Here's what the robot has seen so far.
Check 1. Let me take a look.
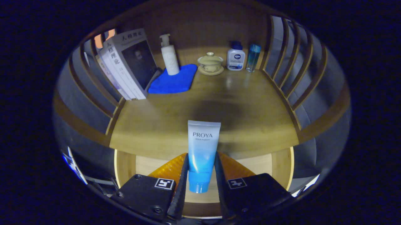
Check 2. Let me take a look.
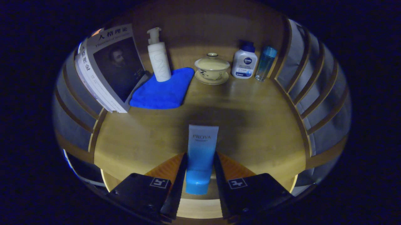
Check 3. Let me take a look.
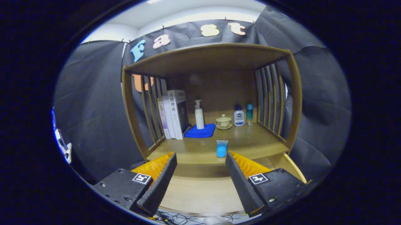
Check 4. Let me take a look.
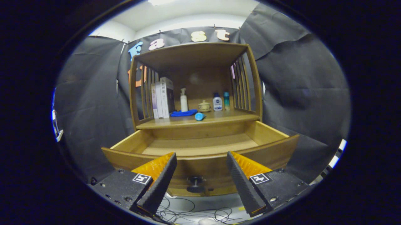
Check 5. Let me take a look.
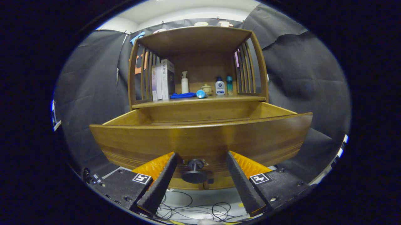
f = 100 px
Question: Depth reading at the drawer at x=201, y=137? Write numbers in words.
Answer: five inches

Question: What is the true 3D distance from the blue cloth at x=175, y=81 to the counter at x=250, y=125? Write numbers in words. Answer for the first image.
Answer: ten inches

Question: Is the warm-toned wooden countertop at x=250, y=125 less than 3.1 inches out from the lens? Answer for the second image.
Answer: no

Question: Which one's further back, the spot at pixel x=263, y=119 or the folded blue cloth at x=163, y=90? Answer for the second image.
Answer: the folded blue cloth at x=163, y=90

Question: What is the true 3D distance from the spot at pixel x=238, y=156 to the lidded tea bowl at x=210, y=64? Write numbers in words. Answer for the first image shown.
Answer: eleven inches

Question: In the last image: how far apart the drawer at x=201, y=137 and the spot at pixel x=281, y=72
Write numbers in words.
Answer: thirty-seven inches

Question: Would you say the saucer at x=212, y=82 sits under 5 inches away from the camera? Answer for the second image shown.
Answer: no

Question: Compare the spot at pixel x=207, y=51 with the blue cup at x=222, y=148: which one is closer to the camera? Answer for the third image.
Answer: the spot at pixel x=207, y=51

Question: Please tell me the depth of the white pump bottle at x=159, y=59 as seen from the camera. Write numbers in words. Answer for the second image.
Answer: eight inches

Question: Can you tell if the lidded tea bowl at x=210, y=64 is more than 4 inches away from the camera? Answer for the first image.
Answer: yes

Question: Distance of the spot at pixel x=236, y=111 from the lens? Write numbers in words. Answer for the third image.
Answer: twenty-one inches

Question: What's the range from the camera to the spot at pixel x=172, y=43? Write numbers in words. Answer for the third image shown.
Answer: thirty-two inches

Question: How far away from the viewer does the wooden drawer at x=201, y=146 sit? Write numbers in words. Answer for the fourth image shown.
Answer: sixteen inches

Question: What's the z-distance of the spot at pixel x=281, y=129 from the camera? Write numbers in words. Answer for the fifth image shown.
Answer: five inches

